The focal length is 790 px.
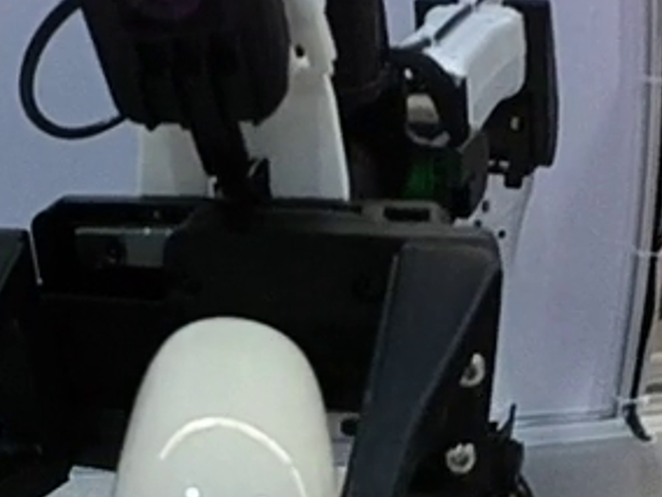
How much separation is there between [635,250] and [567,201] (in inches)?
3.96

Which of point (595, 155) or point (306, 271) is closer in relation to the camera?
point (306, 271)

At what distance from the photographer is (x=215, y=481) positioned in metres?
0.068

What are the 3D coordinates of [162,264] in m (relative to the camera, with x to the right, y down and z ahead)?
(-0.036, 0.004, 0.168)

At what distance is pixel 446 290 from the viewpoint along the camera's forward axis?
0.144 metres

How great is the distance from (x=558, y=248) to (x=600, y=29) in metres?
0.232

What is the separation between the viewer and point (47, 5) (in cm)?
71.1

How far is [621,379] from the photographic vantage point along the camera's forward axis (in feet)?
2.879

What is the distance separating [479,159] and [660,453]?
62.7 centimetres

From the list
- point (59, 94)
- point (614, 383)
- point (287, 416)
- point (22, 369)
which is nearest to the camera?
point (287, 416)

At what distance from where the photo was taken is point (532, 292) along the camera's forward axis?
846 mm

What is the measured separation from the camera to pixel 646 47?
768mm

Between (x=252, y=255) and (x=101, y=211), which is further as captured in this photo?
(x=101, y=211)

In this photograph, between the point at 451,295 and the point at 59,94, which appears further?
the point at 59,94

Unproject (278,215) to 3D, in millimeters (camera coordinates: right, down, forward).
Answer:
(-11, -7, 173)

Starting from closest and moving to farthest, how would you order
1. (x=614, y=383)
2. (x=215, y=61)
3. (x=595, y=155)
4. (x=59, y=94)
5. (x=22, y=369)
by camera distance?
1. (x=215, y=61)
2. (x=22, y=369)
3. (x=59, y=94)
4. (x=595, y=155)
5. (x=614, y=383)

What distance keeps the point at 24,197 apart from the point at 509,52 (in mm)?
520

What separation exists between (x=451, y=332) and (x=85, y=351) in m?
0.096

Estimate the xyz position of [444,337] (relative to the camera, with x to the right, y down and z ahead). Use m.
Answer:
(0.020, 0.015, 0.136)

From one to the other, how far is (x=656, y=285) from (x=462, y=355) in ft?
2.535

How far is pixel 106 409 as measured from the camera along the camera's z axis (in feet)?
0.626

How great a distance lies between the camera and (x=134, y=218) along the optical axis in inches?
7.26

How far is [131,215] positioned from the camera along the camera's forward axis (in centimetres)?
18.4
